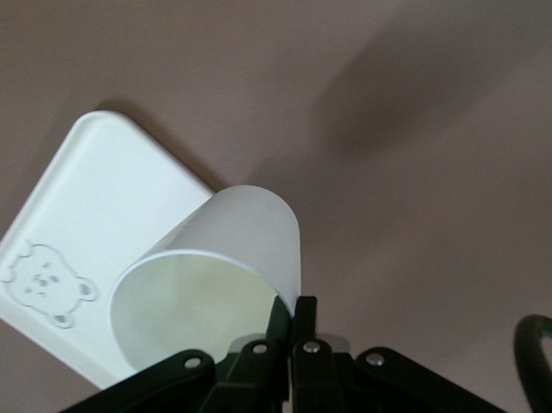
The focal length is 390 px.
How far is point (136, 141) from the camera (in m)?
0.309
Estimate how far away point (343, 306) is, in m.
0.350
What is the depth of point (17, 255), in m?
0.381
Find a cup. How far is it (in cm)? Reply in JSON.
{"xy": [202, 291], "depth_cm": 19.6}
